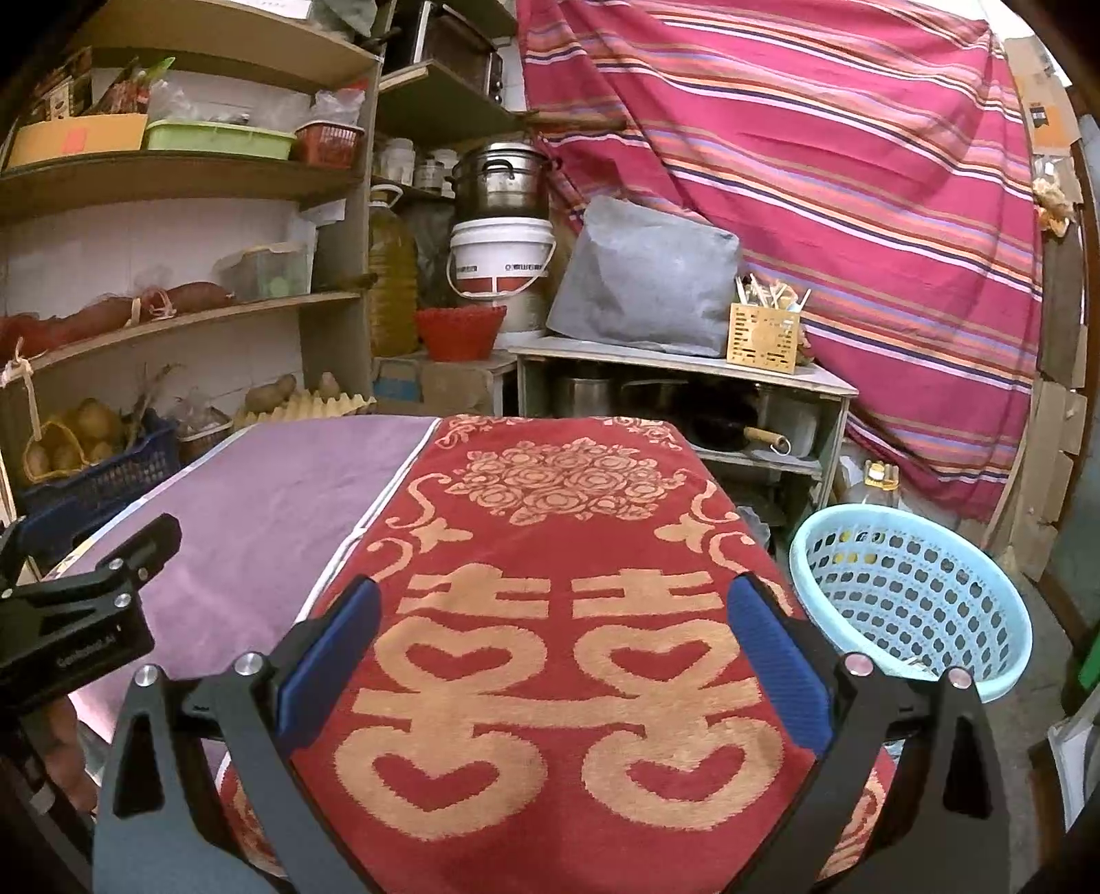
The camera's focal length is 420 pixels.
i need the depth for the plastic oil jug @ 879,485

About 86.8 centimetres.

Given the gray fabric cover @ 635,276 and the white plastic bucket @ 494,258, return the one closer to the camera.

The gray fabric cover.

